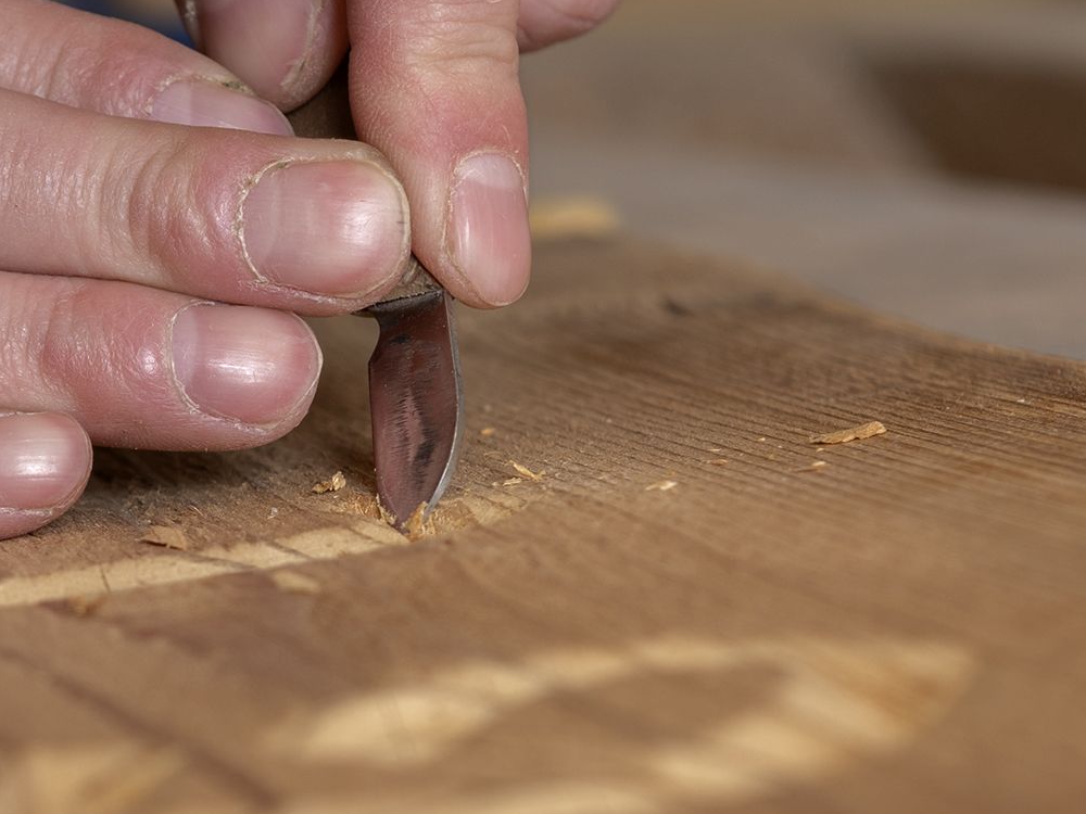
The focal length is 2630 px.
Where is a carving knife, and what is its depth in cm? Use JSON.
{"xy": [402, 361], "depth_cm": 27.5}
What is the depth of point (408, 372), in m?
0.274
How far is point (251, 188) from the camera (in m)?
0.262
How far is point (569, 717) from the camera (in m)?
0.209
